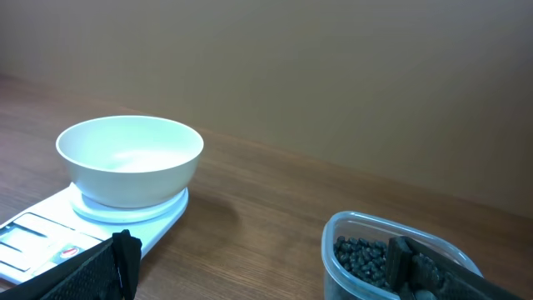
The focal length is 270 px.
TCP approach distance the white scale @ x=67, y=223: 0.17 m
sideways offset of the white scale from fingertips: 0.22 m left
the white bowl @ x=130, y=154 distance (gripper tips): 0.37 m
